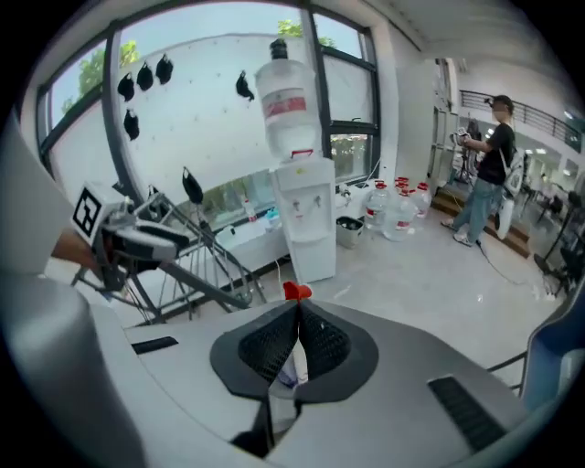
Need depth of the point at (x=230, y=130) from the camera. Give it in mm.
~848 mm
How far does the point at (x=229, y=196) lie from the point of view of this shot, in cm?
~110.6 cm
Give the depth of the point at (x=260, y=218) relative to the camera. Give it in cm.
~121.8 cm
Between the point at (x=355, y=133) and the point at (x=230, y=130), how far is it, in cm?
~128.9 cm
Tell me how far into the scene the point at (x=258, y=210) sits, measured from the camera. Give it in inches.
~48.3 in
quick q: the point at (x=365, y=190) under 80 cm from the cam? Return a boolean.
false
